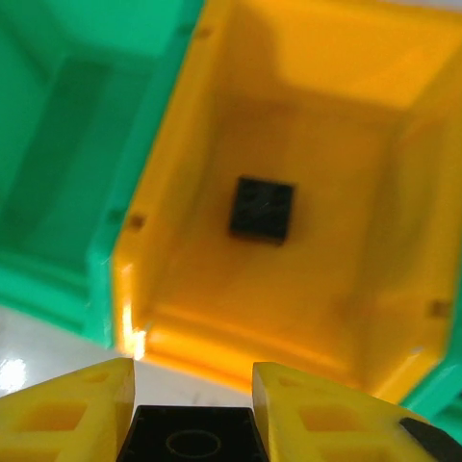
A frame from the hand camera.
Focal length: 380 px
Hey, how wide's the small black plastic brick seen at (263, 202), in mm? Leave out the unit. 30
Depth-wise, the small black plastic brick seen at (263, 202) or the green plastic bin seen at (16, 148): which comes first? small black plastic brick
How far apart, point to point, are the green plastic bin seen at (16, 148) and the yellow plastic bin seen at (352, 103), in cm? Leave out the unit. 20.4
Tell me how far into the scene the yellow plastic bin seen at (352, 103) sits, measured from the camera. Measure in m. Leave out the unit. 0.215
